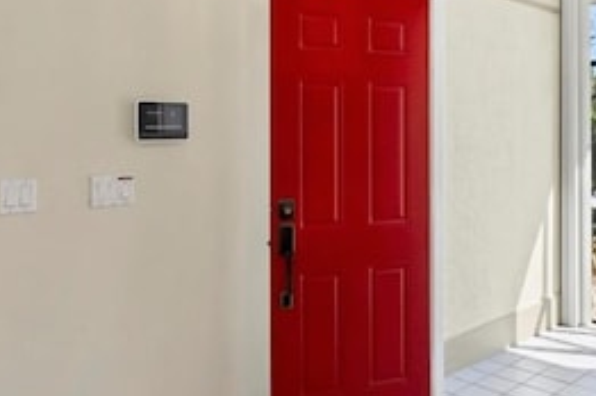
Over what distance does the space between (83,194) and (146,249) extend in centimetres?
37

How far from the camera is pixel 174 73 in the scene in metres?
2.94

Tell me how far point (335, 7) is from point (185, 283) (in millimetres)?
1382

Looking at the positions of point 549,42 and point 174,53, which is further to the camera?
point 549,42

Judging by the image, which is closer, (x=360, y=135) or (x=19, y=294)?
(x=19, y=294)

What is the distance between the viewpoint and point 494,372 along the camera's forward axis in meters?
4.37

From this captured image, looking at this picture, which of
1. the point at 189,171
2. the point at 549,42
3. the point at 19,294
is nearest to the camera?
the point at 19,294

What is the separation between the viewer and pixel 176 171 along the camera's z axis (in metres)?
3.01

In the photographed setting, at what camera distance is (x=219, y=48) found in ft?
10.1

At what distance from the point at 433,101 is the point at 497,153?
1.36 m

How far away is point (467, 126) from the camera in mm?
4336

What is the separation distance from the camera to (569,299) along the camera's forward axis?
205 inches

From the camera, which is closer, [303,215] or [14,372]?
[14,372]

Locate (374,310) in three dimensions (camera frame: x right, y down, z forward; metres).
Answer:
(0.37, 0.52, 3.34)

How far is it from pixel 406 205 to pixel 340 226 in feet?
1.23

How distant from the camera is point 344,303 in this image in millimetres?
3270

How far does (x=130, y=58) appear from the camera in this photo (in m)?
2.78

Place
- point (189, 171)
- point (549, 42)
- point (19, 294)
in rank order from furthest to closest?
point (549, 42) → point (189, 171) → point (19, 294)

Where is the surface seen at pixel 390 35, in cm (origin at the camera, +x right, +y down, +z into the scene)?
(44, -78, 323)

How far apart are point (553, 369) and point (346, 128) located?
2304 millimetres

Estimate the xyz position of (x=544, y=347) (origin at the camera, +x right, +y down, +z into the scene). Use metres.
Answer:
(1.71, 1.01, 4.82)

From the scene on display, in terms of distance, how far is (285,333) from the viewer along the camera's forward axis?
3168 mm

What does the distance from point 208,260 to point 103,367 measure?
611 millimetres
